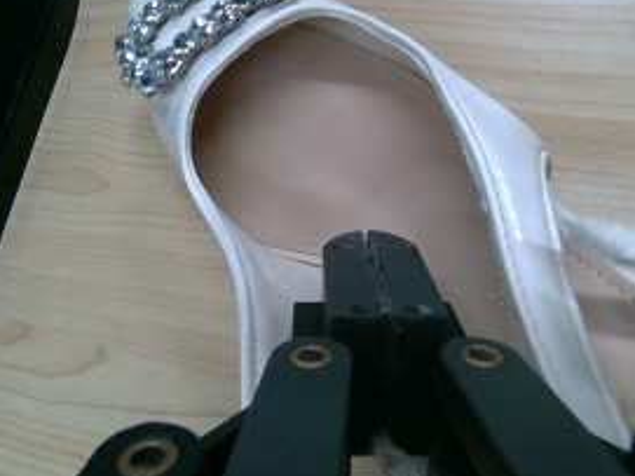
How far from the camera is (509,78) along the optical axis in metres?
0.160

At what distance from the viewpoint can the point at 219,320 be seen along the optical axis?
0.163 m

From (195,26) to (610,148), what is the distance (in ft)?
0.420

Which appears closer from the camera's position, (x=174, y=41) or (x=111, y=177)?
(x=174, y=41)

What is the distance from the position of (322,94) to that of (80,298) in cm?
10.9

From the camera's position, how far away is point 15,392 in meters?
0.176

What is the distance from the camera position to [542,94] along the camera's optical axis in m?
0.156

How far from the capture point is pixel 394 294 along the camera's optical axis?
0.282 feet

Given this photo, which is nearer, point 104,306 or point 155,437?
point 155,437

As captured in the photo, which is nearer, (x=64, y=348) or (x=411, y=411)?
(x=411, y=411)

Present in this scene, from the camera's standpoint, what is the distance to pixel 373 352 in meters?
0.081

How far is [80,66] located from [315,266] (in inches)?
5.25

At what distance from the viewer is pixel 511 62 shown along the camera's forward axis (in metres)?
0.161

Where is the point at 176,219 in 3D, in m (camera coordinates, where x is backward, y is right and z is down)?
(-0.178, -0.049, -0.006)

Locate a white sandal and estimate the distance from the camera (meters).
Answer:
(322, 144), 0.165 meters

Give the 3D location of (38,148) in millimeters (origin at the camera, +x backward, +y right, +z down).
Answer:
(-204, -111, -35)

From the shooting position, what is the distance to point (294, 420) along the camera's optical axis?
0.060m

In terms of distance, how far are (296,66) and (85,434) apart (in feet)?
0.453
